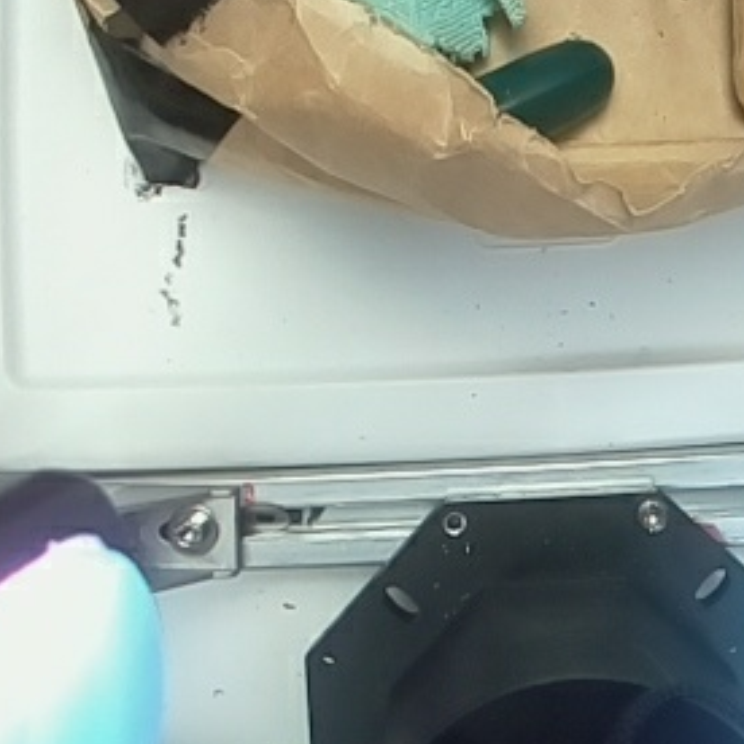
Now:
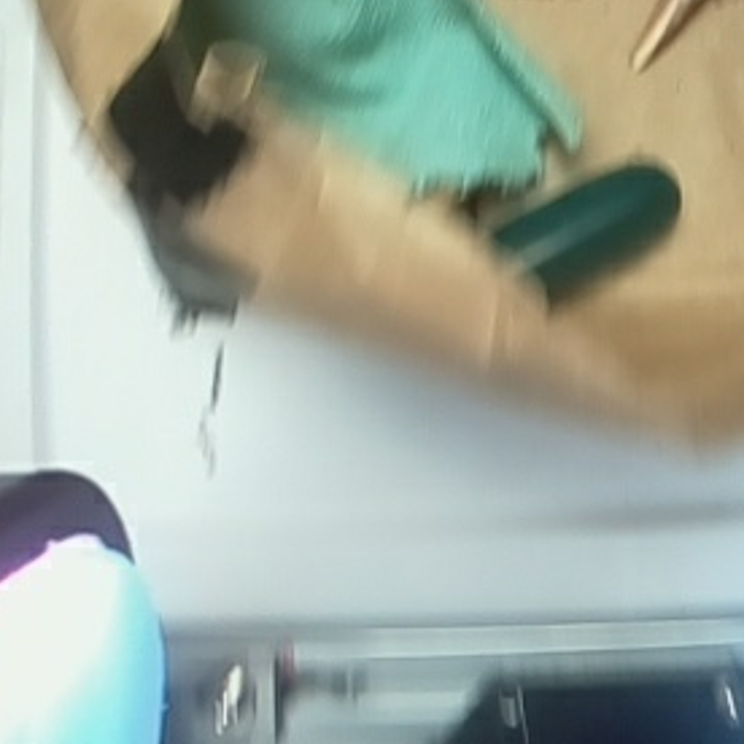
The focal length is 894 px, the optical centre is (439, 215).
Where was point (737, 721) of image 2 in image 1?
[658, 526]
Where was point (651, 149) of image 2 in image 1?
[587, 33]
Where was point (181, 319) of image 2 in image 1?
[146, 188]
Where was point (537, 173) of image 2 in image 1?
[483, 50]
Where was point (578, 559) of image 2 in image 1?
[517, 405]
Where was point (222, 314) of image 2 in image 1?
[185, 186]
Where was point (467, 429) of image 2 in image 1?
[416, 288]
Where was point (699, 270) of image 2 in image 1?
[629, 141]
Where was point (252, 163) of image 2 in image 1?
out of view
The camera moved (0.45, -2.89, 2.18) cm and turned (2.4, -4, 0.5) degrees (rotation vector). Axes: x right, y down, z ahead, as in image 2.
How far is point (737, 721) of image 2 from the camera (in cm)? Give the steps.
In image 1: (658, 526)
Lens distortion: too large to triangulate
Depth ~ 22.6 cm
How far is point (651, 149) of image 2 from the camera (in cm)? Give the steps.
In image 1: (587, 33)
Lens distortion: small
With the camera's turn undone = (587, 33) rotated by (-2.4, 4, -0.5) degrees = (649, 68)
Shift in y = 68 - 149 = -81 px
Pixels from centre = 68 - 215 = -147 px
Depth = (focal length * move down - pixels from centre * move ahead) / shift = (894 * (-2.89) - (-147) * 2.18) / (-81) = (-2583.66 - (-320.46)) / (-81) = -2263.2 / (-81) = 27.9 cm
